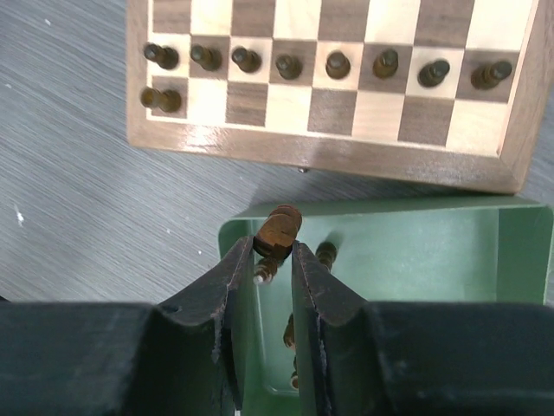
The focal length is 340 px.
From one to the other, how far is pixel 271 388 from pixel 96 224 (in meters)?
0.225

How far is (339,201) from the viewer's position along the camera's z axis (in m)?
0.265

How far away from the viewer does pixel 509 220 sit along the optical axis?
22.8 cm

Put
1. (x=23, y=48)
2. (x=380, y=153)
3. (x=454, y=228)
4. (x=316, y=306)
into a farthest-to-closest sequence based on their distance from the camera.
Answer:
1. (x=23, y=48)
2. (x=454, y=228)
3. (x=380, y=153)
4. (x=316, y=306)

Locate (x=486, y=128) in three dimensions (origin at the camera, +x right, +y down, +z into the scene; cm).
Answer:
(13.1, -5.0, 21.2)

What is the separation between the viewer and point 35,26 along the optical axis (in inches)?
11.59

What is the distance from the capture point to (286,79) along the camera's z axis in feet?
0.764

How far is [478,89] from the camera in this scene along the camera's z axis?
20.9 cm

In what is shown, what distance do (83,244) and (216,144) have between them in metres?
0.183

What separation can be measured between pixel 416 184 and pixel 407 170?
2.9 centimetres

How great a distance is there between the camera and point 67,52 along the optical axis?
0.961ft

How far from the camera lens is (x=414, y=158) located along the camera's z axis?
225 millimetres

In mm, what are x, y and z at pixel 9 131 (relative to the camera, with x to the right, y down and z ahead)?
(-258, -73, 322)

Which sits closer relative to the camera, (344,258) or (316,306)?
(316,306)

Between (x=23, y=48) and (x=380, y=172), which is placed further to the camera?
(x=23, y=48)

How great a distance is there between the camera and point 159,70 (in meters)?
0.251

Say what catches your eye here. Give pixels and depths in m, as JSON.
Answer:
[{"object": "green tray", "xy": [415, 260], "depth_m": 0.261}, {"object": "board", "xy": [346, 155], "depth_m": 0.234}]

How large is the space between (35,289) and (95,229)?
4.28 inches
